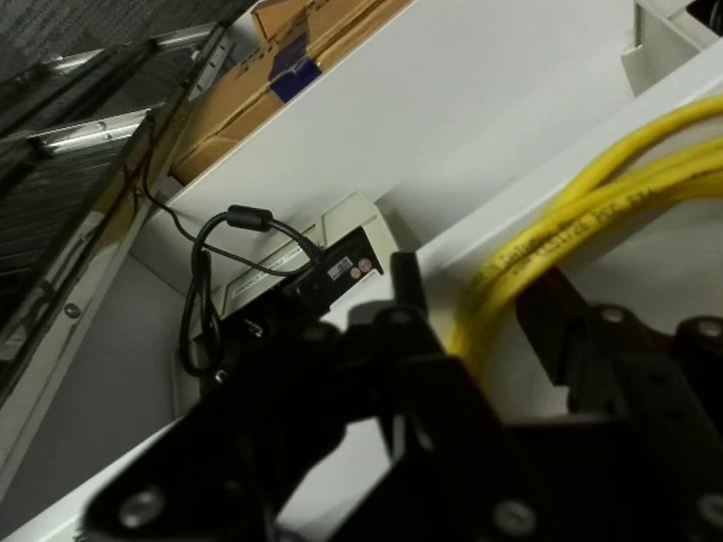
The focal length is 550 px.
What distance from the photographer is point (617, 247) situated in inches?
6.73

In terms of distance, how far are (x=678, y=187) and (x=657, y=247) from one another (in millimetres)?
28

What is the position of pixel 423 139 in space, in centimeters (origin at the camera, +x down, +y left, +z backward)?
(-11.7, -5.6, -49.0)

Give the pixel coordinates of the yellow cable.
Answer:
(595,223)

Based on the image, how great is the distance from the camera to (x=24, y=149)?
0.559 metres

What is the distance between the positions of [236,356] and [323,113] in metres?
0.216

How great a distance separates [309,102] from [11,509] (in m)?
0.346

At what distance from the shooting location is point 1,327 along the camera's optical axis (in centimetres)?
30.2

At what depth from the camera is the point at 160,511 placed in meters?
0.075

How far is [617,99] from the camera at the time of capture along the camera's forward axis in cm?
47.7

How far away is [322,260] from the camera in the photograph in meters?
0.431

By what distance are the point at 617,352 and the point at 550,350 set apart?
0.041m

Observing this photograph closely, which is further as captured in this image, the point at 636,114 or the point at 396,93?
the point at 396,93

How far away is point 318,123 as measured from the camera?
0.478 metres

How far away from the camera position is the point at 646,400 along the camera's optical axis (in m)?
0.089

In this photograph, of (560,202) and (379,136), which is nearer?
(560,202)

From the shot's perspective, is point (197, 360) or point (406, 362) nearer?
point (406, 362)

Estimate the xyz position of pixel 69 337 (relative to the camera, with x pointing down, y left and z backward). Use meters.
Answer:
(0.040, 0.175, -0.341)
